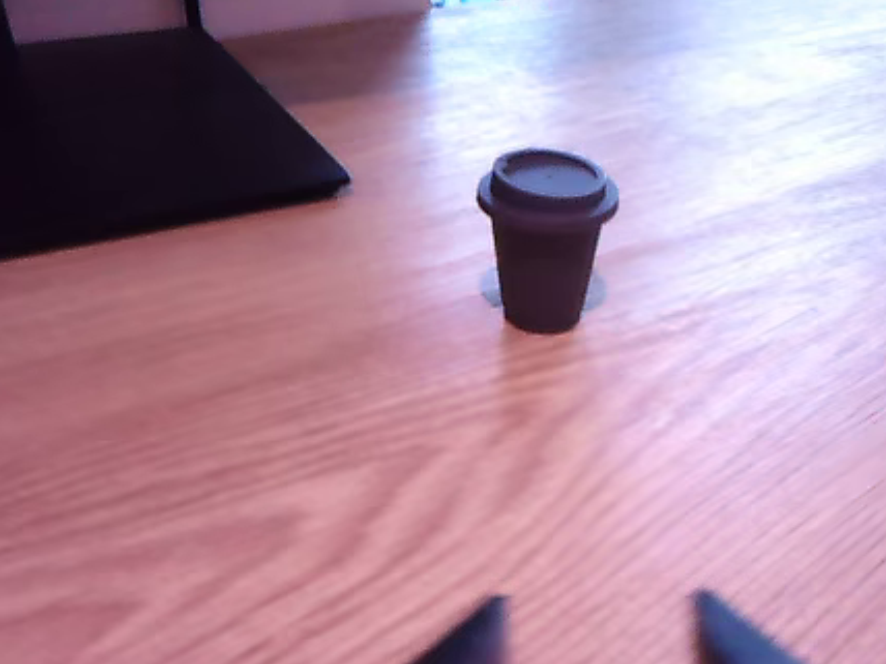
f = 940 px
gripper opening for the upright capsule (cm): 2.8
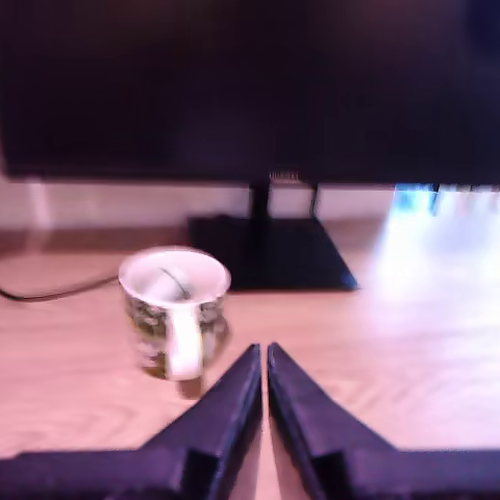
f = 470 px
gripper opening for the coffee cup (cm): 7.1
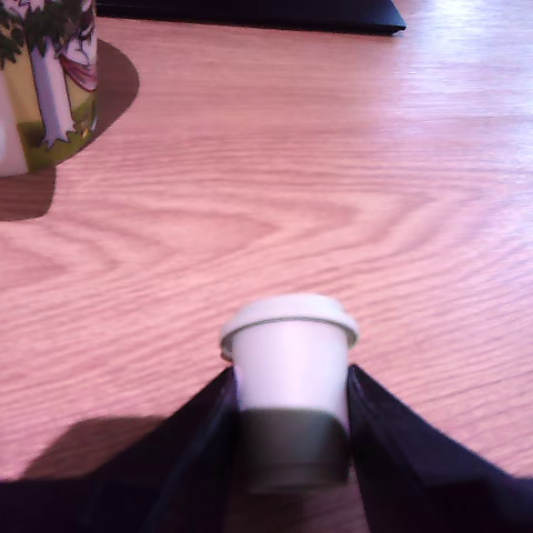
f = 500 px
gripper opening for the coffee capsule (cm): 2.6
